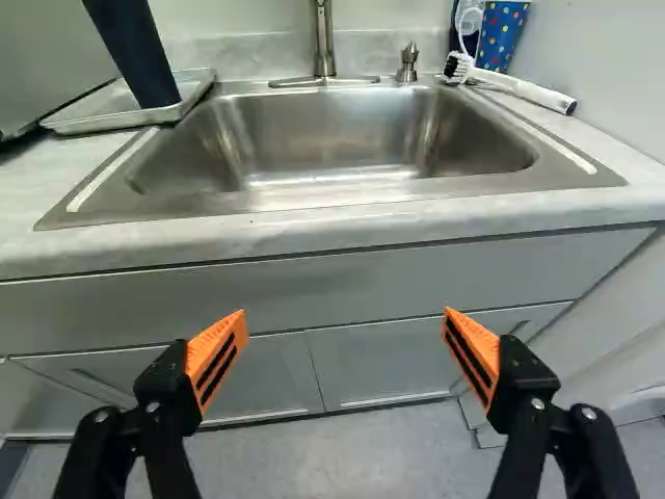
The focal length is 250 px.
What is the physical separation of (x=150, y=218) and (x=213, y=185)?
30.9cm

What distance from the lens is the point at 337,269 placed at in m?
0.277

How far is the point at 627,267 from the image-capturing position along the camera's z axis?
378 millimetres

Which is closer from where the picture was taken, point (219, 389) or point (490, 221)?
point (490, 221)

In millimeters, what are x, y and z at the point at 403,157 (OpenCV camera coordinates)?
(162, -270, 656)

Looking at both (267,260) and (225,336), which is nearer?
(225,336)

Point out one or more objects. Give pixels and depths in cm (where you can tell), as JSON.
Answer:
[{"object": "metal tap", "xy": [323, 42], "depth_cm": 51.6}, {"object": "pale shallow tray", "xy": [83, 115]}]

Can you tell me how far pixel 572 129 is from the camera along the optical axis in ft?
1.218

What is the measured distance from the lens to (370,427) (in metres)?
0.814

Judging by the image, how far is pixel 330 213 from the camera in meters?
0.242

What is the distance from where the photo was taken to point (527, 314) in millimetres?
435

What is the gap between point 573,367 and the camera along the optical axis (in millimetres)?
472

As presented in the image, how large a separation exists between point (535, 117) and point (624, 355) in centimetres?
40.8

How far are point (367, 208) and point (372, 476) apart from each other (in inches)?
33.16

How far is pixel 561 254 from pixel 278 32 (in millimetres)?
725

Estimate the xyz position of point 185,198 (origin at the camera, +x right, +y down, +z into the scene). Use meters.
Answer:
(-0.166, -0.065, 0.262)

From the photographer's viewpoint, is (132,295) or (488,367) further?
(132,295)

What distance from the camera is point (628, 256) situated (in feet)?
1.194
